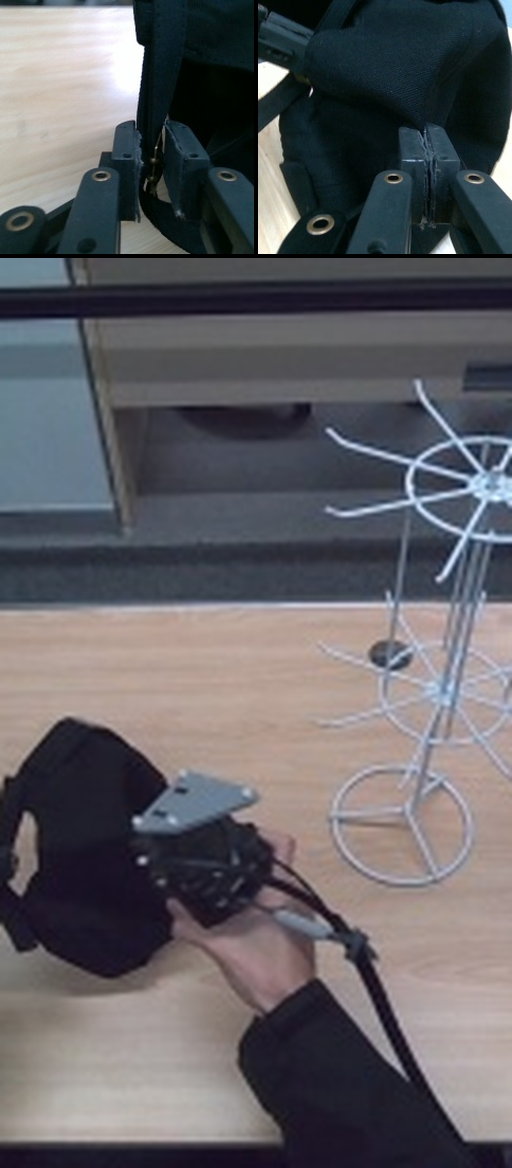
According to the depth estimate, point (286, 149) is 18 cm from the camera.
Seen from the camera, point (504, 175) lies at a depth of 24 cm.
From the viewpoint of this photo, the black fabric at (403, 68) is 10 cm away.
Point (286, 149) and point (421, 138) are 12 cm apart.
